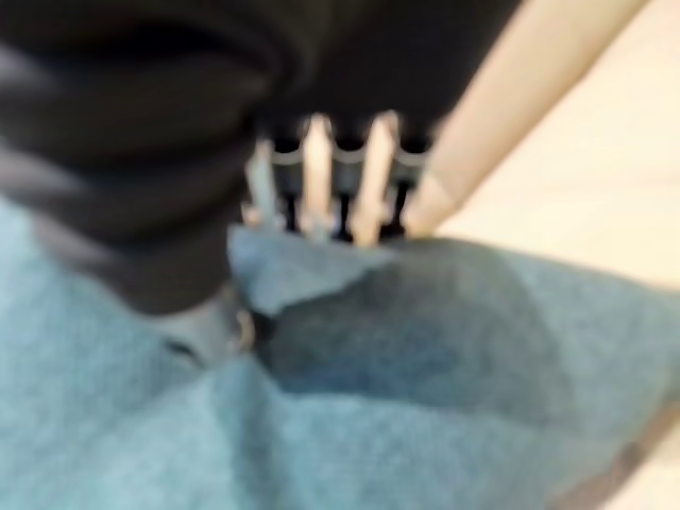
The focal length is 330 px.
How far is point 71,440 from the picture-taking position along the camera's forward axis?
0.08 m

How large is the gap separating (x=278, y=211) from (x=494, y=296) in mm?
81

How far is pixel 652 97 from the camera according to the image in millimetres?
173

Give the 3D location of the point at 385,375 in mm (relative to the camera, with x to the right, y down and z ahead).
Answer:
(16, 27, 88)

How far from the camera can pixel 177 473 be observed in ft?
0.25

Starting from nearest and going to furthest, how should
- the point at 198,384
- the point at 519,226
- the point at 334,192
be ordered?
the point at 198,384
the point at 334,192
the point at 519,226

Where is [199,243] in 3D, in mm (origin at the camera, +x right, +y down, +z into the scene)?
(-22, -5, 60)

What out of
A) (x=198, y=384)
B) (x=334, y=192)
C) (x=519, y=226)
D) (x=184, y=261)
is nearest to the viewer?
(x=184, y=261)

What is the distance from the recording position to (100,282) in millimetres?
62

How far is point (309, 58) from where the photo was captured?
0.172 ft

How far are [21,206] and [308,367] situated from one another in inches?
2.61

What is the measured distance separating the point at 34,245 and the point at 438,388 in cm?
11.2

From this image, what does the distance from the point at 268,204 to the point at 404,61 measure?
81 mm

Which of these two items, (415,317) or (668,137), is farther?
(668,137)

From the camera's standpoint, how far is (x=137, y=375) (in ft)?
0.27

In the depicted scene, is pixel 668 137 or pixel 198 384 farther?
pixel 668 137

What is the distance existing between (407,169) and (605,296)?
0.222 ft

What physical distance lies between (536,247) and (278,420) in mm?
144

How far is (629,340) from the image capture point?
8.9 centimetres

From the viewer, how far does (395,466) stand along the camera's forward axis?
7.9cm

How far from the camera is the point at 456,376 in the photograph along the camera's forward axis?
0.289 ft

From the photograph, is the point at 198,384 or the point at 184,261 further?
the point at 198,384

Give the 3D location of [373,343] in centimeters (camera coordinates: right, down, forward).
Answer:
(1.3, 2.0, 9.1)
